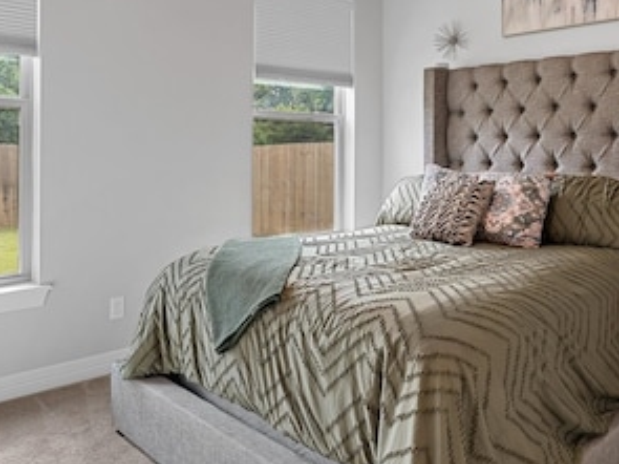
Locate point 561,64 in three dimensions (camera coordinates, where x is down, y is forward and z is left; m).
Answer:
(-0.90, 3.10, -1.36)

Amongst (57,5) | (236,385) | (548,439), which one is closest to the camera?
(548,439)

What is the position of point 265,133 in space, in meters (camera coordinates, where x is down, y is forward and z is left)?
(-0.63, 3.86, 0.26)

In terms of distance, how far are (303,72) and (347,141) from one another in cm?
60

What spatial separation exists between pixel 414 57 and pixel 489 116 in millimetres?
844

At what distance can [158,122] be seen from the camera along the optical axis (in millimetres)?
3337

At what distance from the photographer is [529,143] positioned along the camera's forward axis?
3.26 m

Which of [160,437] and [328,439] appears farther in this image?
[160,437]

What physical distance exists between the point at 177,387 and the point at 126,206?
126 centimetres

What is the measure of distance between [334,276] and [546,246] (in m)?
1.10

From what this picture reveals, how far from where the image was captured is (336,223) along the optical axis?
4.30 m

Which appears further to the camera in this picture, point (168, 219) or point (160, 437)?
point (168, 219)

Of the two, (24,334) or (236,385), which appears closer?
(236,385)

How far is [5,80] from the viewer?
9.82 feet

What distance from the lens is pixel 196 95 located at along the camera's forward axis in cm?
346

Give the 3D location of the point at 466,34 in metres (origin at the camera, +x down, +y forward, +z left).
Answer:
(-1.25, 3.68, -1.00)

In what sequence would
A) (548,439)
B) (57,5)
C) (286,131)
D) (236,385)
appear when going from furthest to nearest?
(286,131) > (57,5) > (236,385) > (548,439)

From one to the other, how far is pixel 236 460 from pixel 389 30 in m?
3.18

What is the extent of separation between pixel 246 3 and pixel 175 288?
199 centimetres

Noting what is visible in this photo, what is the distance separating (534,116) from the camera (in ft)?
10.6

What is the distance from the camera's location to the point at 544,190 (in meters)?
2.67

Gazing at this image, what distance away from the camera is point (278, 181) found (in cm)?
394

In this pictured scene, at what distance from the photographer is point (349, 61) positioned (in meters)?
4.12
